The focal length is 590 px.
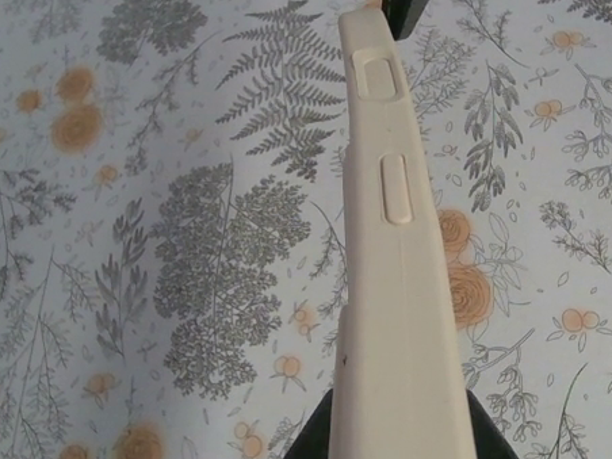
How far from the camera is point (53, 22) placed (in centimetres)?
50.6

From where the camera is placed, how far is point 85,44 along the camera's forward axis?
0.49 m

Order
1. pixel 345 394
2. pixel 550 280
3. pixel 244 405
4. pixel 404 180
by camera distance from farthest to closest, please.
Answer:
pixel 244 405
pixel 550 280
pixel 404 180
pixel 345 394

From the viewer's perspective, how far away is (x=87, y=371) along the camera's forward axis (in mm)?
381

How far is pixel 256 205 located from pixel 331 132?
0.229ft

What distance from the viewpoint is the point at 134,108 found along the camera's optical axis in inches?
17.69

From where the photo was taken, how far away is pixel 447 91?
0.38 metres

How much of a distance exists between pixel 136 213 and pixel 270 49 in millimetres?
152

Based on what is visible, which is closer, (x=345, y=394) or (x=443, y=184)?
(x=345, y=394)

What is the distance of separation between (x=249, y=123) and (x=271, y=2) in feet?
0.36

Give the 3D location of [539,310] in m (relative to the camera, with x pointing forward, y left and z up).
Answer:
(0.317, -0.132, -0.046)

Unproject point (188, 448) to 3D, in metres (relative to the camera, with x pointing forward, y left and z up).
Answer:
(0.346, 0.064, -0.123)

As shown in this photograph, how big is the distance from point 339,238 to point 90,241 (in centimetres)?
17.1

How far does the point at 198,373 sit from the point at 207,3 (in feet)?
0.93

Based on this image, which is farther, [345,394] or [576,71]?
[576,71]

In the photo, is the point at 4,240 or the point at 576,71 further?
the point at 4,240

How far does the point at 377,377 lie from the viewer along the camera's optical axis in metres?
0.07

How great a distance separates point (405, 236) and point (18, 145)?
448 mm

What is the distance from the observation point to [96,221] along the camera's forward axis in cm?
42.1

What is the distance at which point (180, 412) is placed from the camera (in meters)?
0.35

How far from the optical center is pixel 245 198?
0.40 m

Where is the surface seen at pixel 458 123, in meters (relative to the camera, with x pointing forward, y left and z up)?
(0.374, -0.100, 0.069)

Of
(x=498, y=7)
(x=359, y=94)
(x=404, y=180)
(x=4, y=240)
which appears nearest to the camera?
(x=404, y=180)
